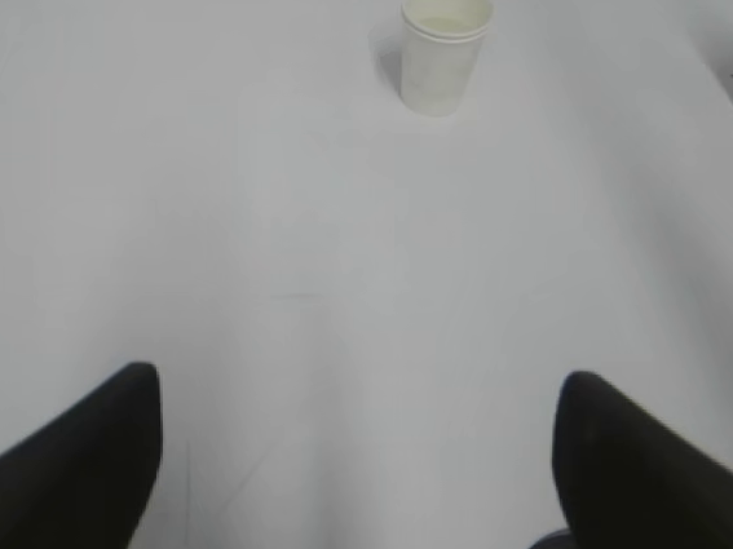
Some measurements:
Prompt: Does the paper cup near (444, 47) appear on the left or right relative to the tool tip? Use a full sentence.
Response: In the photo, the paper cup near (444, 47) is found to the right of the gripper.

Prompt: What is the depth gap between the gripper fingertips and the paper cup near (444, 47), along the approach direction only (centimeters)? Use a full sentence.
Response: The remaining forward travel before the fingers are even with the paper cup near (444, 47) is 37 cm.

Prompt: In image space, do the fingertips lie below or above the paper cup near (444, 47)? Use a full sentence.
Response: In the picture, the fingertips are below the paper cup near (444, 47).

